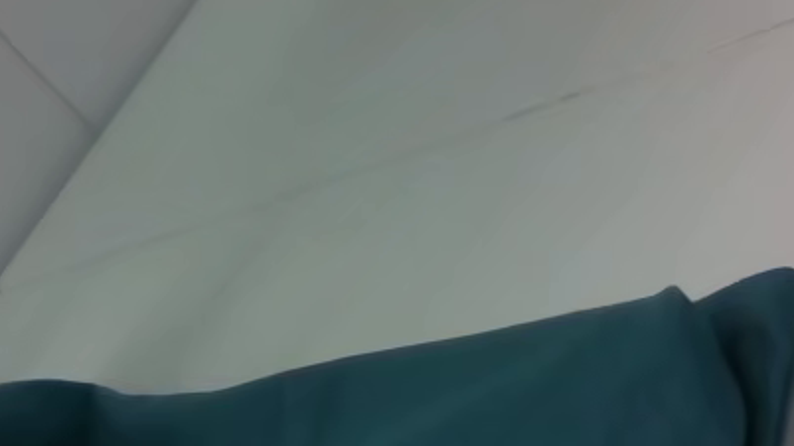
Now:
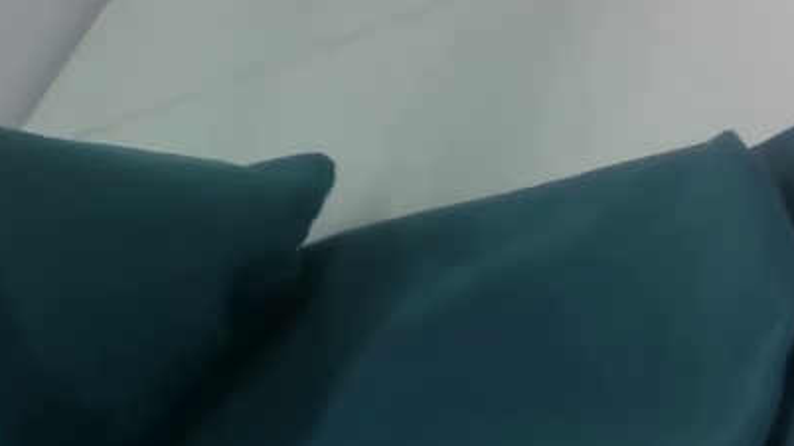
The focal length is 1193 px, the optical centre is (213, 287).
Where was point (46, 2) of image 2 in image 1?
[37, 142]
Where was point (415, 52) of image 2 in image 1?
[386, 201]
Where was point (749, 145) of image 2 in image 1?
[693, 298]
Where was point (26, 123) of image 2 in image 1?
[14, 256]
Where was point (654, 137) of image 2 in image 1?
[605, 290]
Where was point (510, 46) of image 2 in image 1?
[474, 199]
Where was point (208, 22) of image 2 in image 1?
[192, 165]
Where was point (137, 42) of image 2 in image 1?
[123, 181]
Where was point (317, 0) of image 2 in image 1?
[295, 149]
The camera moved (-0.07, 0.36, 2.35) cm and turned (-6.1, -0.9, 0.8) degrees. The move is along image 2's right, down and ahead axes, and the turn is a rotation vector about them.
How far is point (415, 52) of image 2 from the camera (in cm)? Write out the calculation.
Same point in image 1: (386, 201)
Lens distortion: small
Without the rotation = (386, 201) rotated by (6.1, 0.9, -0.8) degrees = (406, 69)
Disparity in y = 69 - 52 = 17 px
Pixels from centre = 69 - 287 = -218 px
Depth = (focal length * move down - pixels from centre * move ahead) / disparity = (1193 * 0.36 - (-218) * 2.35) / 17 = (429.48 - (-512.3)) / 17 = 941.78 / 17 = 55.4 cm
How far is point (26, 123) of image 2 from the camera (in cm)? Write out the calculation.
Same point in image 1: (14, 256)
Lens distortion: small
Without the rotation = (14, 256) rotated by (6.1, 0.9, -0.8) degrees = (30, 131)
Disparity in y = 131 - 123 = 8 px, too small to triangulate
Estimated depth: about 99.3 cm
